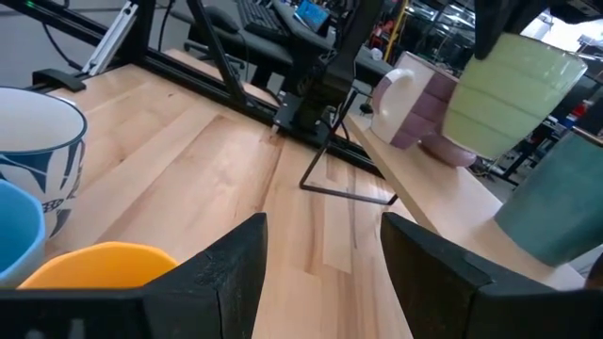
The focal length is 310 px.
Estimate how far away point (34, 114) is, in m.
0.241
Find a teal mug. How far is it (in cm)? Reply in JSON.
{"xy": [561, 203], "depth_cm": 29.5}
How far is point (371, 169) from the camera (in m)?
0.665
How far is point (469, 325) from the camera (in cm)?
6.0
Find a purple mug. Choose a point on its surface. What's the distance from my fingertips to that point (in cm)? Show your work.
Where the fingertips would meet: pixel (328, 222), depth ~ 10.9 cm
Purple mug: pixel (414, 104), depth ~ 35.1 cm
Forward = object depth - fingertip depth = 35.1 - 10.9 = 24.2 cm
Right of the fingertips ~ 12.2 cm
Down from the fingertips ~ -9.6 cm
Total distance = sqrt(forward**2 + right**2 + down**2) = sqrt(24.2**2 + 12.2**2 + (-9.6)**2) = 28.8 cm
